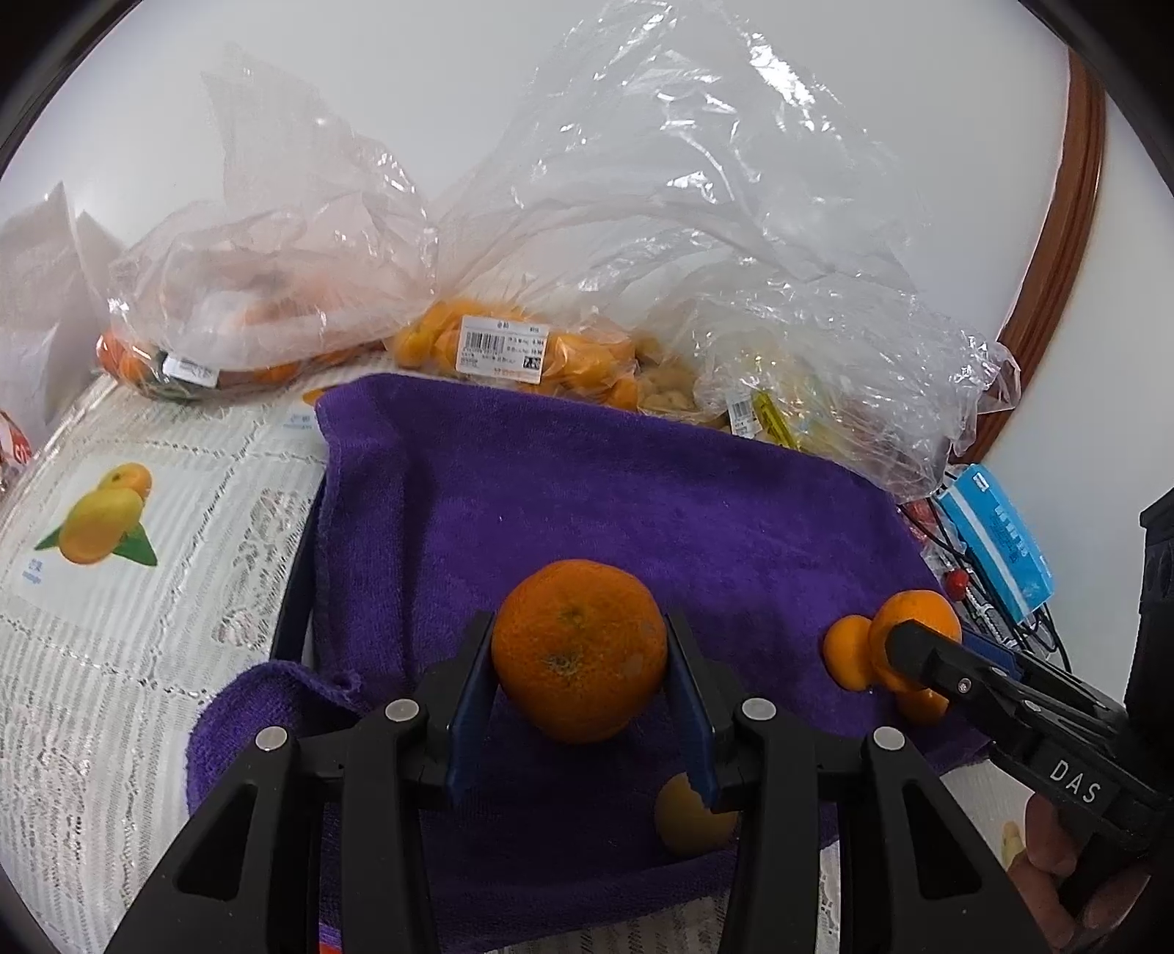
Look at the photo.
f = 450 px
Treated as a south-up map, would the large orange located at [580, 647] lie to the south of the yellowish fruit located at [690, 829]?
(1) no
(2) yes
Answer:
2
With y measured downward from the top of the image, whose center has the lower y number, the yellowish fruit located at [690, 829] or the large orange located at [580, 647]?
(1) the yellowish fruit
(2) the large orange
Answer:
2
